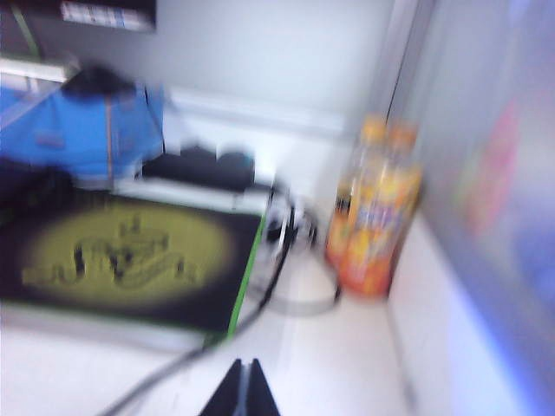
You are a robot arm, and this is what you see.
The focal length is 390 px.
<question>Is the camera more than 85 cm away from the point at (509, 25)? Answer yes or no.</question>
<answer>no</answer>
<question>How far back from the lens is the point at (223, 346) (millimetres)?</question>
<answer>403</answer>
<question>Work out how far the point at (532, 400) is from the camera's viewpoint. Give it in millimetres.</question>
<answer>219</answer>
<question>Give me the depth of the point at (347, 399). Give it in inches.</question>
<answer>14.4</answer>
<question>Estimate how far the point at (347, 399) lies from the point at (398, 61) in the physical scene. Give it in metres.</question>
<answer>0.525</answer>
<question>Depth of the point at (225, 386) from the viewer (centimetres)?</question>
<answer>8.3</answer>
